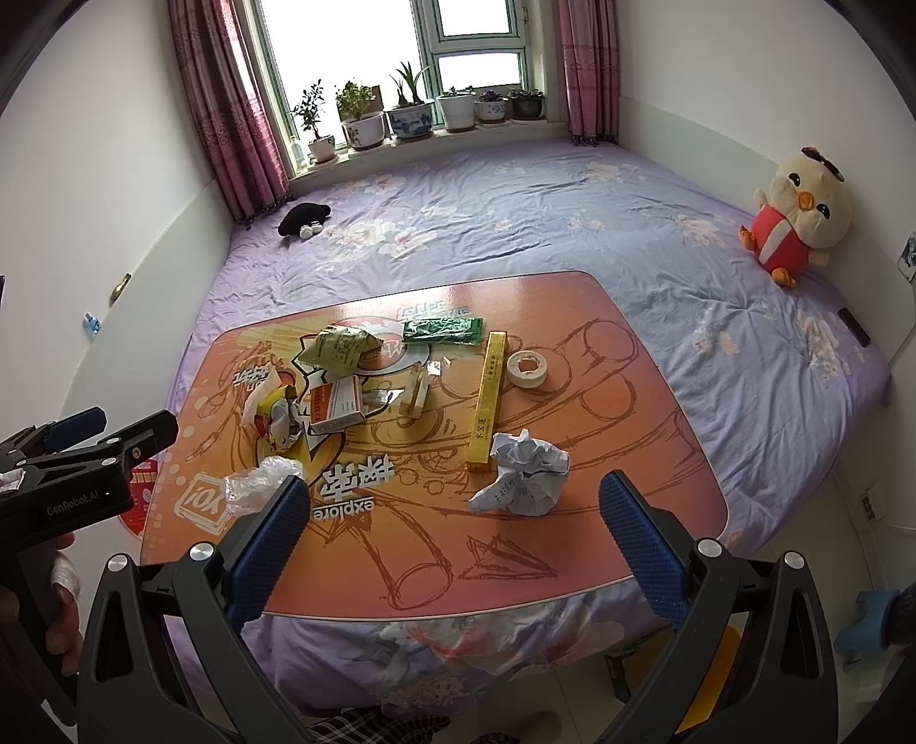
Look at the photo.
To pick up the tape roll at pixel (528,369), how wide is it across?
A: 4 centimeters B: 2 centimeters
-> A
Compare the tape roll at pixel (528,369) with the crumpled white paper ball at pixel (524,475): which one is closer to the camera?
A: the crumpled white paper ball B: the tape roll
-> A
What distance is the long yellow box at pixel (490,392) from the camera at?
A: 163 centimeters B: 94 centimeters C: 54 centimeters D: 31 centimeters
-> D
